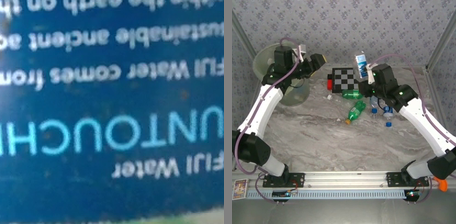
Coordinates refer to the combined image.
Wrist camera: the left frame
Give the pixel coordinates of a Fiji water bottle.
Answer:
(43, 13)

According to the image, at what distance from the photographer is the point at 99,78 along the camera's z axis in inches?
1.95

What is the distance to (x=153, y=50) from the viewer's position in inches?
2.00

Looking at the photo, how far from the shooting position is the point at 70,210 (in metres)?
0.051

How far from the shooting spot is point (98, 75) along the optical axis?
49mm

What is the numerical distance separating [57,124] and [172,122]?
14 millimetres

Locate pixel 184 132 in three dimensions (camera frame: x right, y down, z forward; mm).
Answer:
(9, 2, 54)

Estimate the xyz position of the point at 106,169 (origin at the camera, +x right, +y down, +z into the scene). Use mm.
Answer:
(-1, 7, 52)

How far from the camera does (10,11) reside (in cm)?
4.6

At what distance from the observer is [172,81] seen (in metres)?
0.052

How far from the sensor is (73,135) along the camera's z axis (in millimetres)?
50

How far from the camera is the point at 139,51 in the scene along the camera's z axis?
1.98 inches
